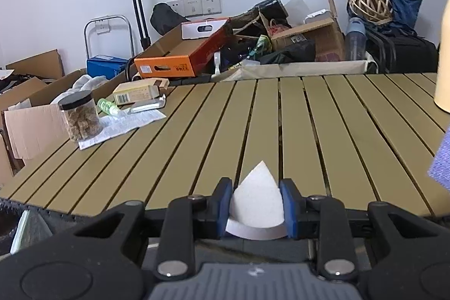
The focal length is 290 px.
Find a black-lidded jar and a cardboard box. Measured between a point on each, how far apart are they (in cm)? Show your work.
Black-lidded jar: pixel (81, 120), depth ≈ 53.6 cm
Cardboard box: pixel (326, 32), depth ≈ 88.9 cm
Gap across the image ≈ 66.6 cm
Depth gap = 88.9 - 53.6 = 35.3 cm
Straight-line distance = sqrt(gap across the image^2 + depth gap^2) = sqrt(66.6^2 + 35.3^2) = 75.4 cm
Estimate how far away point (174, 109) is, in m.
0.653
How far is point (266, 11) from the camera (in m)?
1.078
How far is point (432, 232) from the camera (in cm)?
7.0
